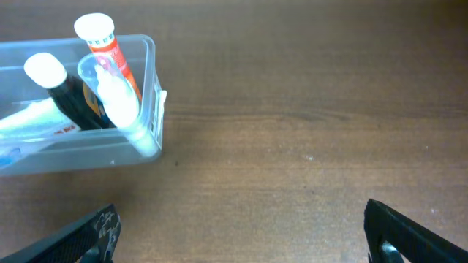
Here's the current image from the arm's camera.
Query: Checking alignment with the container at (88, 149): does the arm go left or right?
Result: left
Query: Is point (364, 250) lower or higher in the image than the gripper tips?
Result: lower
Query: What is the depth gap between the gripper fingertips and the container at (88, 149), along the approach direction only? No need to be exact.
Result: ~0.15 meters
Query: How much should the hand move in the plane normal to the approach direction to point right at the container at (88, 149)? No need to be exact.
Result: 0.16 meters left; 0.05 meters down
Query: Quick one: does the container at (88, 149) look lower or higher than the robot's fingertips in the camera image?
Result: higher
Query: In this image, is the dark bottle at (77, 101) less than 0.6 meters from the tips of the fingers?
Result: yes
